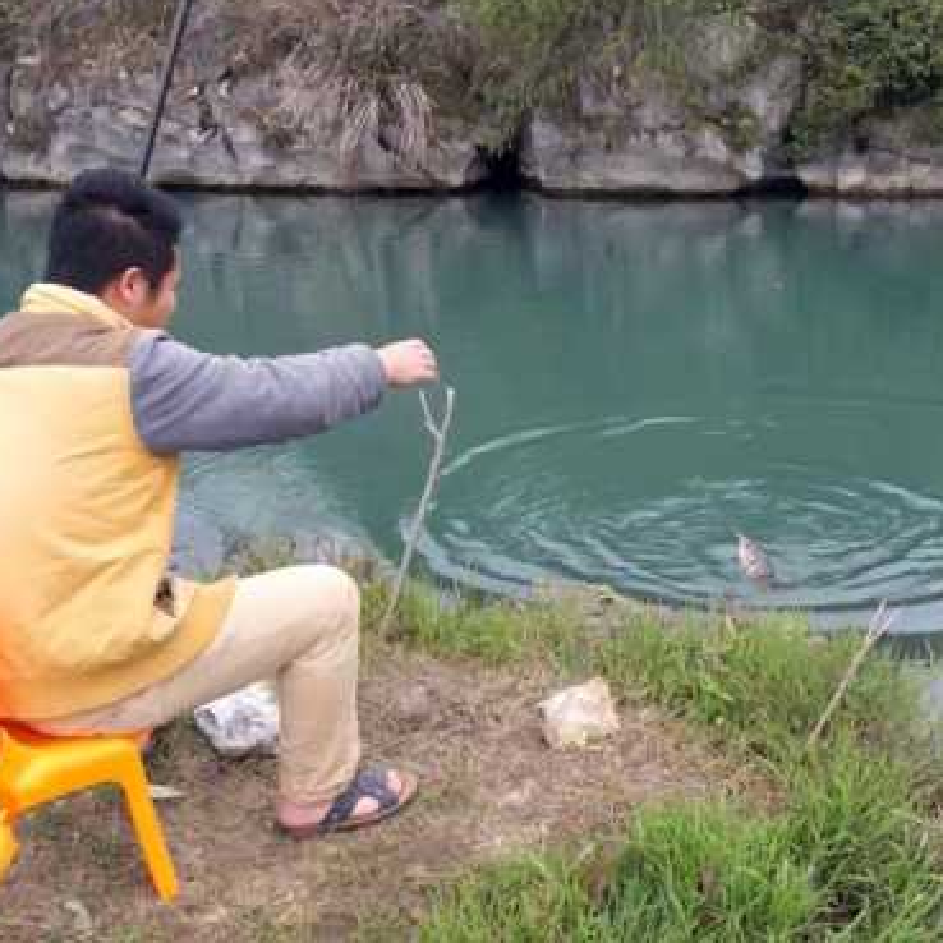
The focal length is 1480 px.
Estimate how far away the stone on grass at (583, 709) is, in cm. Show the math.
Endpoints: (541, 729), (617, 703)
True span ≈ 20.8 cm
Span in pixels = √((617 - 541)² + (729 - 703)²) = 80 px
Depth = focal length · true span / span in pixels = 1480 · 20.8 / 80 = 384.8 cm
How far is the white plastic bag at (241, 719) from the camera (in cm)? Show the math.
Endpoints: (192, 719), (279, 719)
True span ≈ 21.3 cm
Span in pixels = 279 - 192 = 87 px
Depth = focal length · true span / span in pixels = 1480 · 21.3 / 87 = 362.3 cm
